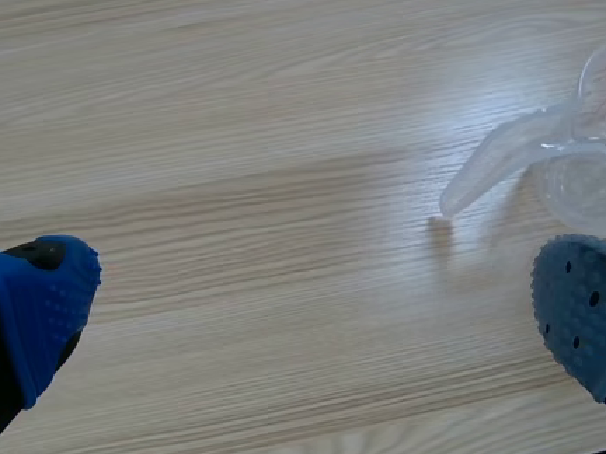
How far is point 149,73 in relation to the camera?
15.53 inches

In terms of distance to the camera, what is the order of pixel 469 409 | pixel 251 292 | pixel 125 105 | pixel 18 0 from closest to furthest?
pixel 469 409, pixel 251 292, pixel 125 105, pixel 18 0

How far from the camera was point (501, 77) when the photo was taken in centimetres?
39.4

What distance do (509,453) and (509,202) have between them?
0.487ft

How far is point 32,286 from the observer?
0.09 m

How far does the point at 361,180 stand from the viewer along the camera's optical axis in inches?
14.09

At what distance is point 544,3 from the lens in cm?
42.4

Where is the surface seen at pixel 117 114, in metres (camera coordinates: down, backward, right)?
(-0.079, -0.379, -0.130)

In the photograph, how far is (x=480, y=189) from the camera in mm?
317

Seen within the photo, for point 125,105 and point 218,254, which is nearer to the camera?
point 218,254

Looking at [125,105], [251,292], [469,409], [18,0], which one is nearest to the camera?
[469,409]

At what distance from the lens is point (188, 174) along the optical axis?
35.9cm

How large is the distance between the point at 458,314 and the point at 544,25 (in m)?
0.24

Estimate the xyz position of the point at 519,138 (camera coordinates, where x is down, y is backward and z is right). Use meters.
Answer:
(-0.045, -0.283, 0.109)

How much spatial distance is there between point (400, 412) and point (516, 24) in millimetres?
295

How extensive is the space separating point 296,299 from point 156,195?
114 mm

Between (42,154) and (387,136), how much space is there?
233 mm

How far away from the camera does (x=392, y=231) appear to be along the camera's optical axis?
1.122ft

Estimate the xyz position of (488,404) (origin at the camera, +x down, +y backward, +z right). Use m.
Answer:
(0.095, -0.299, 0.099)

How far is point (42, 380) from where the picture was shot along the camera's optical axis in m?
0.09

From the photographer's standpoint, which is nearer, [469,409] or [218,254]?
[469,409]

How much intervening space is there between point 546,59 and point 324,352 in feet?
0.87

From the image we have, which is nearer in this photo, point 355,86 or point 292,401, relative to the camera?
point 292,401
